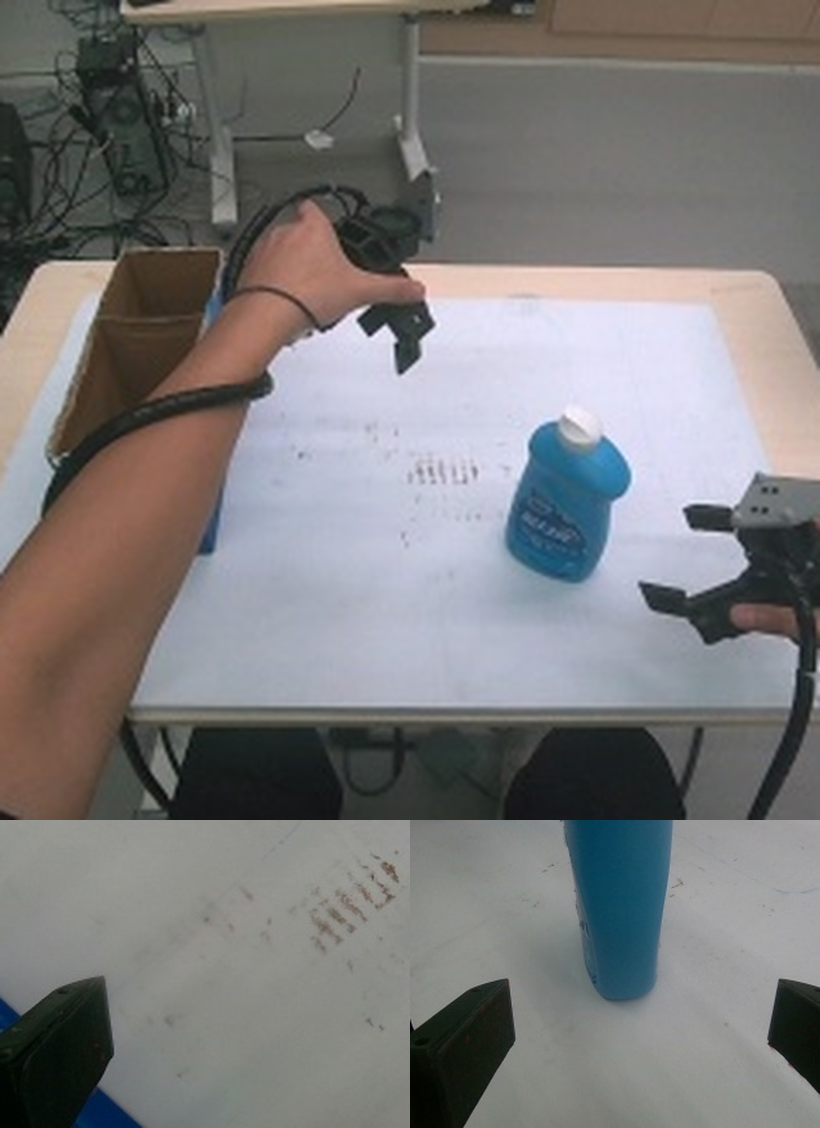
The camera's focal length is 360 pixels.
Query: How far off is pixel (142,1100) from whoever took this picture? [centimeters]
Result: approx. 27.1 centimetres
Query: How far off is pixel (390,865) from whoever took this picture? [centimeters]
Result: approx. 22.5 centimetres
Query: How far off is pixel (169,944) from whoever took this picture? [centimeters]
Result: approx. 24.3 centimetres
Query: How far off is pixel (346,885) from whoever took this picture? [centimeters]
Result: approx. 22.9 centimetres
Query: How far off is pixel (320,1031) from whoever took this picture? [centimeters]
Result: approx. 25.3 centimetres
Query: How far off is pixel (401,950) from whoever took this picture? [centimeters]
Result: approx. 23.7 centimetres
